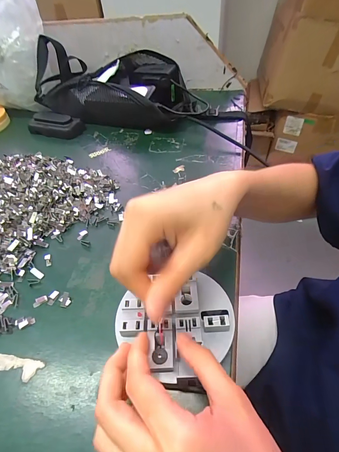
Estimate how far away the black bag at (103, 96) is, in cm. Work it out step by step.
Edge pixels: (35, 78), (191, 102)
Real size ~ 30.5 cm
Apparent size = sqrt((191 - 35)**2 + (102 - 78)**2) = 158 px
Focal length ~ 270 px
Distance from the camera = focal length * real size / apparent size = 270 * 30.5 / 158 = 52.1 cm
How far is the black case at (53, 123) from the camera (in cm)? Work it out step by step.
Edge pixels: (30, 119), (83, 131)
Real size ~ 10.1 cm
Apparent size = sqrt((83 - 30)**2 + (131 - 119)**2) = 54 px
Distance from the camera = focal length * real size / apparent size = 270 * 10.1 / 54 = 50.5 cm
